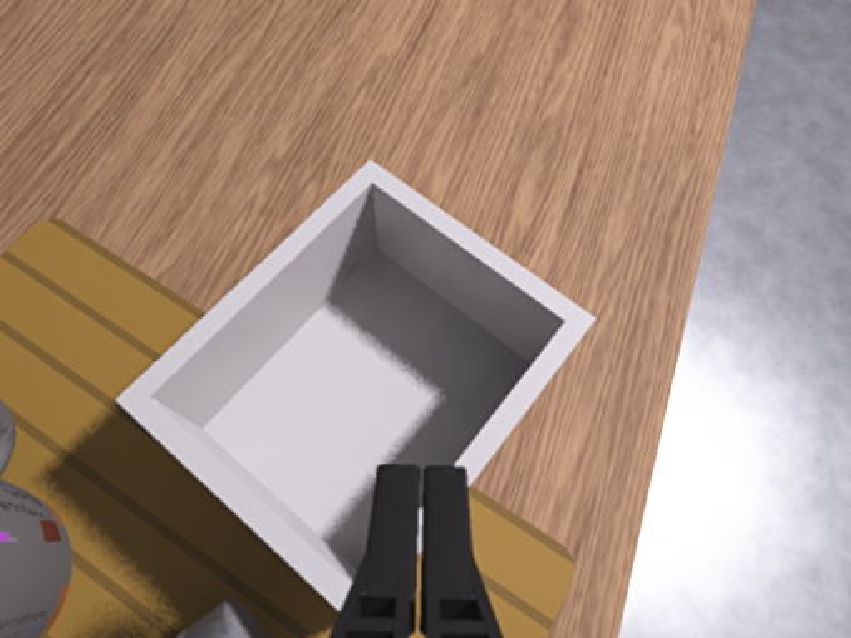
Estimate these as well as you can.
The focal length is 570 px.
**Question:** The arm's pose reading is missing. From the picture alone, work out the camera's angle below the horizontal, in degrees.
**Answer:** 68

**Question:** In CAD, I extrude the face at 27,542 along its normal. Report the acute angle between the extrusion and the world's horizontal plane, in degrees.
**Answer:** 4

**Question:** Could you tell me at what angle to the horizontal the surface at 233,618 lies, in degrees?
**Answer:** 90

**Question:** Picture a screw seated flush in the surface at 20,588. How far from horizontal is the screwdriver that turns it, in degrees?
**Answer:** 4

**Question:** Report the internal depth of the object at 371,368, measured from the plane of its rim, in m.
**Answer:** 0.055

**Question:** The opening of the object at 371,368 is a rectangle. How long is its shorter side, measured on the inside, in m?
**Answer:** 0.095

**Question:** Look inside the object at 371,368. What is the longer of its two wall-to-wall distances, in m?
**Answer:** 0.115

